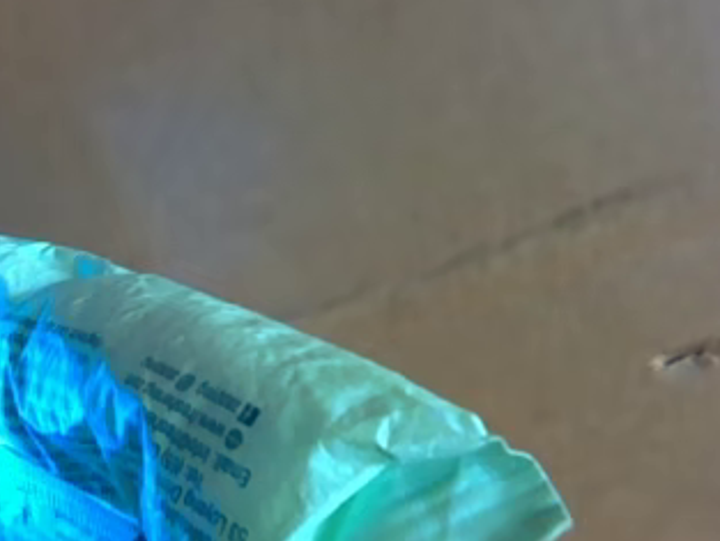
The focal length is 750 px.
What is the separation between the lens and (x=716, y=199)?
17.9 centimetres

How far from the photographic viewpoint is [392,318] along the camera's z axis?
0.193 metres

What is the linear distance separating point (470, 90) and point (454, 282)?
4.6cm

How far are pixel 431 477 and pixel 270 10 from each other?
13.0 centimetres

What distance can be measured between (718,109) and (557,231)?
0.134 ft

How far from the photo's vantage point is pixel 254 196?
18.6cm

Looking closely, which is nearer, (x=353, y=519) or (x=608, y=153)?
(x=353, y=519)

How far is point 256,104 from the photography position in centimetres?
17.9

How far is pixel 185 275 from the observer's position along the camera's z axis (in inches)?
7.59

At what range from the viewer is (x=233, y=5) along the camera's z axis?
0.565 feet

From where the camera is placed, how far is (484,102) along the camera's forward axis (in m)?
0.176

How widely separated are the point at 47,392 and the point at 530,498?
0.182ft

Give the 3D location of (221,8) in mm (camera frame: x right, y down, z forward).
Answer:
(-32, -61, 172)

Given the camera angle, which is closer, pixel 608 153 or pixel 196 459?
pixel 196 459

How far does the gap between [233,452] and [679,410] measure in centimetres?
15.6

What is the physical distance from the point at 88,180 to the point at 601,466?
0.500ft

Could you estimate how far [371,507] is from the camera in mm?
69

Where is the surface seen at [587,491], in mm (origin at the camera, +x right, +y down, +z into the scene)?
(59, 58, 205)

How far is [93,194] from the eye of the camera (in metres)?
0.188

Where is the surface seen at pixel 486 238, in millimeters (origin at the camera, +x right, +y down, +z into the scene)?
(29, -8, 185)
